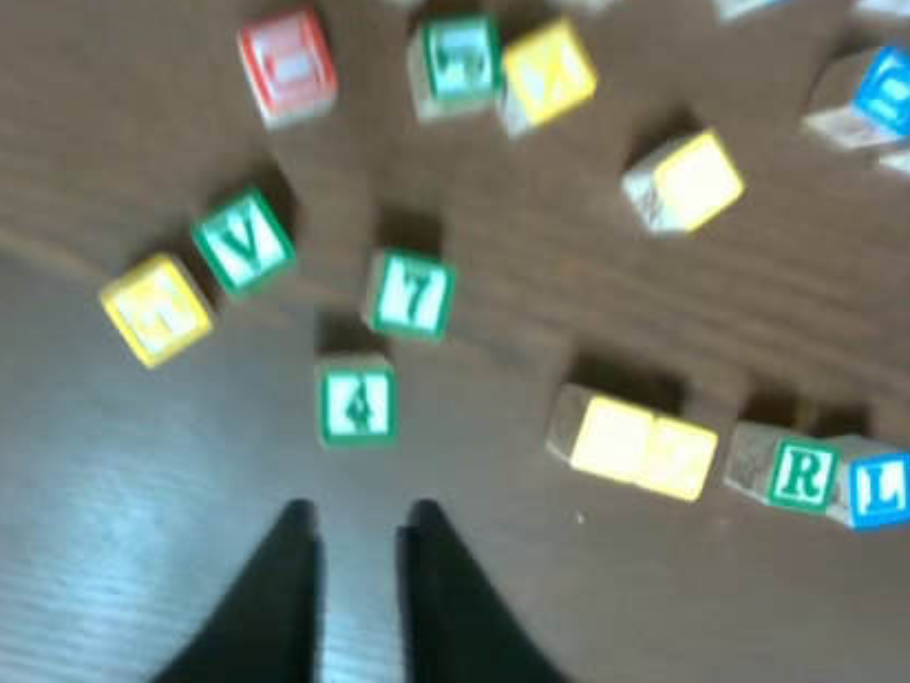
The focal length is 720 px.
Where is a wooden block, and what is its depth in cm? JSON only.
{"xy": [685, 184], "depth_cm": 29.3}
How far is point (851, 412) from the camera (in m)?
0.341
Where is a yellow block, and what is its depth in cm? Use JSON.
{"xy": [155, 306], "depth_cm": 27.2}
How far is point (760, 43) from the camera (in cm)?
32.6
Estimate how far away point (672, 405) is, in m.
0.330
